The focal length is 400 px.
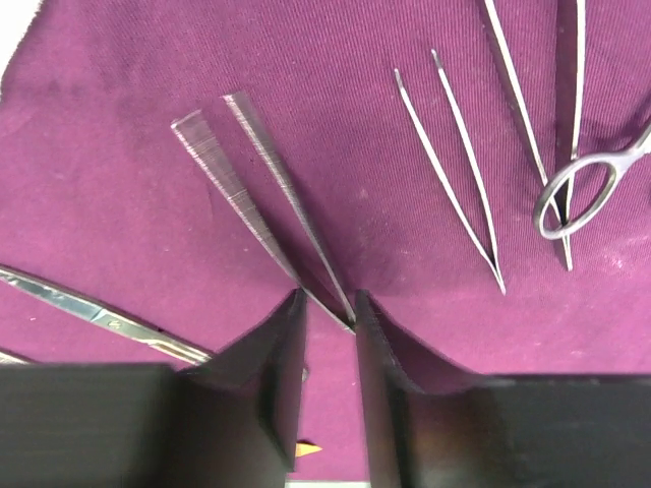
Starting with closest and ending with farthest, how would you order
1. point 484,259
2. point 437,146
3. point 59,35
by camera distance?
point 59,35
point 437,146
point 484,259

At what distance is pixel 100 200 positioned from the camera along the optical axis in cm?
11.8

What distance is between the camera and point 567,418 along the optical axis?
3.1 cm

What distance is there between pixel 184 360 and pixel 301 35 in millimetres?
147

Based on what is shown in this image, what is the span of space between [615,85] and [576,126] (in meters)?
0.012

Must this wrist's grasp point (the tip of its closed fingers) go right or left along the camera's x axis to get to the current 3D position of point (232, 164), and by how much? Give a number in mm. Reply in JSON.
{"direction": "left", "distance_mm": 27}

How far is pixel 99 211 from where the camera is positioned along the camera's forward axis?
12.0 centimetres

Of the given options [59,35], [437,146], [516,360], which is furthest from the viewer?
[516,360]

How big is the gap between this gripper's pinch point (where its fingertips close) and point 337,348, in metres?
0.041

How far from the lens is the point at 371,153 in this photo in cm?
11.1

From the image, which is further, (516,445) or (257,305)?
(257,305)

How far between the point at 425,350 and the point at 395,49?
6.9cm

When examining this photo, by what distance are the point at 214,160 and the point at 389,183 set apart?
50 mm

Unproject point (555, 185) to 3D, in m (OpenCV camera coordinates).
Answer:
(0.062, -0.018, 0.112)

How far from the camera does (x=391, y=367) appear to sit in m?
0.077

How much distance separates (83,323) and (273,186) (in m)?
0.104

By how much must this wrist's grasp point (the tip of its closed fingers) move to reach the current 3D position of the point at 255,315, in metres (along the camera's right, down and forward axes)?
(-0.030, 0.008, 0.012)

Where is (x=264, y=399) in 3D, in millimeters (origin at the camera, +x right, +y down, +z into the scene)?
(-11, 24, 64)

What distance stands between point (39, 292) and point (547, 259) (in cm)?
18.6

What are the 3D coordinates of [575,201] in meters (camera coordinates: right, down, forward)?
(0.077, -0.016, 0.127)

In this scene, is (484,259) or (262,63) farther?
(484,259)

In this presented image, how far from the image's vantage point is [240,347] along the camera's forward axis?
0.299 feet

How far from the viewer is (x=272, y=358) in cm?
8.4

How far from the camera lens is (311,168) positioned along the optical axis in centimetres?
11.3

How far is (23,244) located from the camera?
0.420 ft

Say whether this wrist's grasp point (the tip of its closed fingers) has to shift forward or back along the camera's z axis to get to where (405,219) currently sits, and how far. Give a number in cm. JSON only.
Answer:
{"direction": "back", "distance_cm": 2.0}

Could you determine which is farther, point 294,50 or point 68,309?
point 68,309
